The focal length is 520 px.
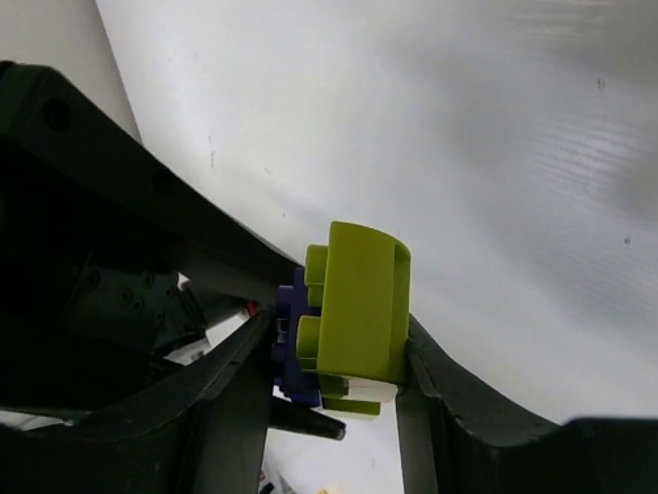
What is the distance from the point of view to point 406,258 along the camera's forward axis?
0.366ft

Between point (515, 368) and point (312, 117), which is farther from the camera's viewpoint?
point (312, 117)

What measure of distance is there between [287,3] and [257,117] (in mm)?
114

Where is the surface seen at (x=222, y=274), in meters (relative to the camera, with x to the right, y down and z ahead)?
(-0.035, 0.009, 0.173)

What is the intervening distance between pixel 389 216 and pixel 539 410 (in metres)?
0.144

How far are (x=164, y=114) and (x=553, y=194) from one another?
1.731 feet

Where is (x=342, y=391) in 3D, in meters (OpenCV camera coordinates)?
(0.003, 0.032, 0.114)

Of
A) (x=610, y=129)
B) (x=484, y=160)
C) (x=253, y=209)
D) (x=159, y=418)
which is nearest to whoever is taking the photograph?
(x=159, y=418)

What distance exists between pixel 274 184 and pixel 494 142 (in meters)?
0.250

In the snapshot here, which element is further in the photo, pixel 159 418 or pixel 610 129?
pixel 610 129

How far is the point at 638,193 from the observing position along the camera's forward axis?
0.186m

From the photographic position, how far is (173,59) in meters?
0.532

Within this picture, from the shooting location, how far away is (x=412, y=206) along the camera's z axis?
0.303 metres

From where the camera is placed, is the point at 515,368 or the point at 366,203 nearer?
the point at 515,368

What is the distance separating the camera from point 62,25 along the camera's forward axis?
2.218 feet

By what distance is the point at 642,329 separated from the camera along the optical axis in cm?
20.6

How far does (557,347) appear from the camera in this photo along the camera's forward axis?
25.1 cm

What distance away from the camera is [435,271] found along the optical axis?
0.310 m

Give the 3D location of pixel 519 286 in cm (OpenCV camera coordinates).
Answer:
(9.7, 2.0, 25.6)

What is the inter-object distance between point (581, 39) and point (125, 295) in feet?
0.609

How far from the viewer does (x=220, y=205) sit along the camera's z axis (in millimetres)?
596

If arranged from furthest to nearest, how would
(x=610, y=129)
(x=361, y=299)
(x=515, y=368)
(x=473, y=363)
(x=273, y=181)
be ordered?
(x=273, y=181) → (x=473, y=363) → (x=515, y=368) → (x=610, y=129) → (x=361, y=299)

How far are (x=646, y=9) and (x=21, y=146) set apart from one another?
18.6 centimetres
